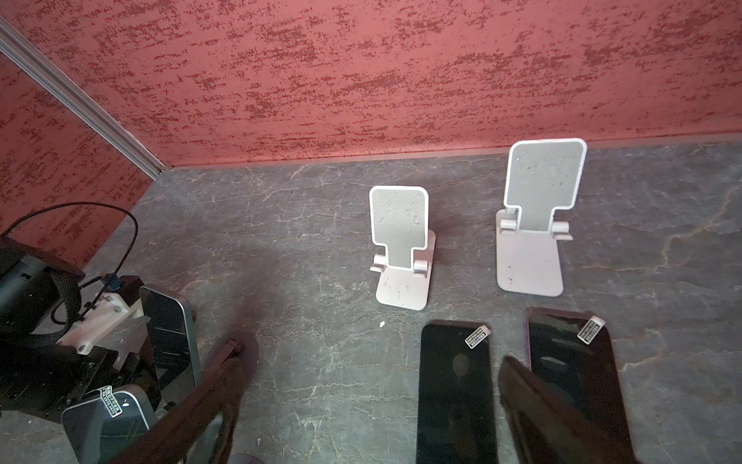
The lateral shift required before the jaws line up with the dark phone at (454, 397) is 9.1 cm right.
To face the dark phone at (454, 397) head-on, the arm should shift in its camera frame down.
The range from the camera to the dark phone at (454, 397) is 26.3 cm.
